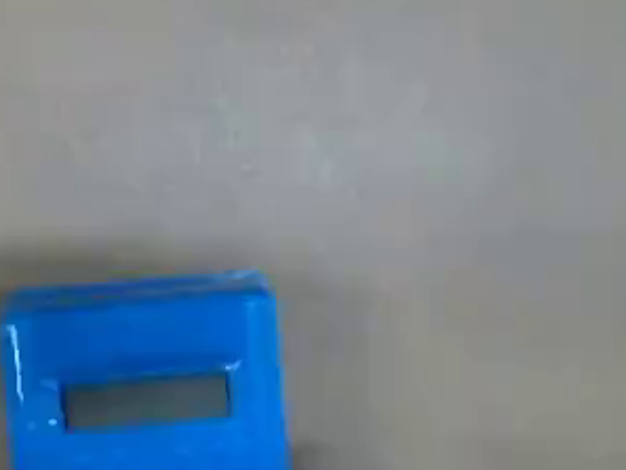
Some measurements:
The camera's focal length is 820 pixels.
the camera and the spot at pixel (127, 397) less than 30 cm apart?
Yes.
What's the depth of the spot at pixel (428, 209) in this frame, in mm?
About 192 mm.
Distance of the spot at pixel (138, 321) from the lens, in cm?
About 14.5 cm.
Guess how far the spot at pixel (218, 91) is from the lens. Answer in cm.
About 17.9 cm.
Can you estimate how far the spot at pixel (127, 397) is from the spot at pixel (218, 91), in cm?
About 7.0 cm.
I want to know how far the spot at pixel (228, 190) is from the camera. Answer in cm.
About 18.0 cm.
